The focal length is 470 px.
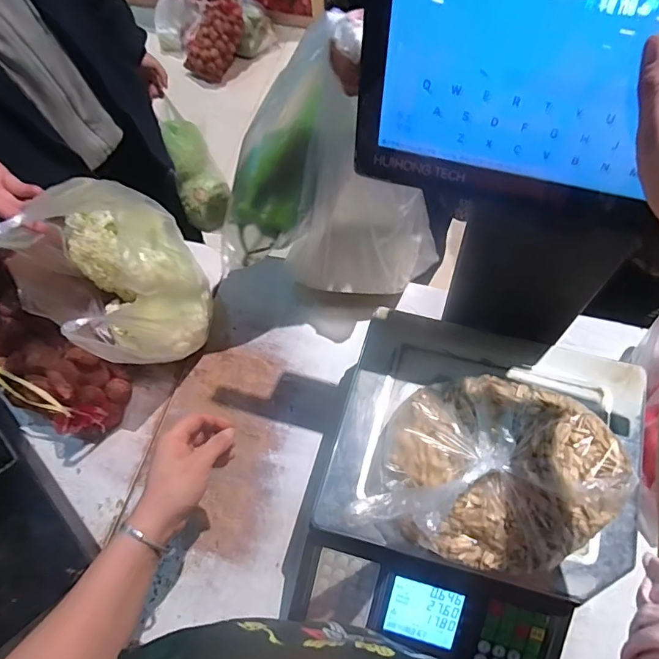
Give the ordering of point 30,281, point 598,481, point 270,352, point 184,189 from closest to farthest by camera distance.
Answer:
point 598,481 < point 30,281 < point 270,352 < point 184,189

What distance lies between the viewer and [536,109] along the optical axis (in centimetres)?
35.2

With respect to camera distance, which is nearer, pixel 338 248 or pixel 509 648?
pixel 509 648

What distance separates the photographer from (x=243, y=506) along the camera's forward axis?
0.666 metres

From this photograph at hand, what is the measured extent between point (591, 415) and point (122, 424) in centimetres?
65.4

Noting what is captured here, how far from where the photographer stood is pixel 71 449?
0.733 m

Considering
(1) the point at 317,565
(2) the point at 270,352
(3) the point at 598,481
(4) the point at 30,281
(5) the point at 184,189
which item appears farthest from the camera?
(5) the point at 184,189

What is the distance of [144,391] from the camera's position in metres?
0.760

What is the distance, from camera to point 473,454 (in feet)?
1.505

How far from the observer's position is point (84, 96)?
946 mm

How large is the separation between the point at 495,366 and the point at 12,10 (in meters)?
0.890

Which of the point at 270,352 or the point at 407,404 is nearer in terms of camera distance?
the point at 407,404

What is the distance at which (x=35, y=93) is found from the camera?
2.875ft

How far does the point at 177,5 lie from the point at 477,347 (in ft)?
7.682

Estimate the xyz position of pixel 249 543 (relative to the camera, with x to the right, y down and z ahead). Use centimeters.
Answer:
(-11.0, 30.1, 64.3)

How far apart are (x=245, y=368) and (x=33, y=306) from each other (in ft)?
0.955

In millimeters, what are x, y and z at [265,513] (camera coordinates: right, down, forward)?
(-90, 264, 659)

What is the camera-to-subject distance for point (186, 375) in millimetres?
776

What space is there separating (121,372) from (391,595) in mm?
526

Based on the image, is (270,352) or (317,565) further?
(270,352)

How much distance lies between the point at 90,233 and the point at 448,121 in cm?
51.5

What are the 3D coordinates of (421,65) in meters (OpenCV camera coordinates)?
(0.068, -0.188, 0.361)

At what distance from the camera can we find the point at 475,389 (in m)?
0.513
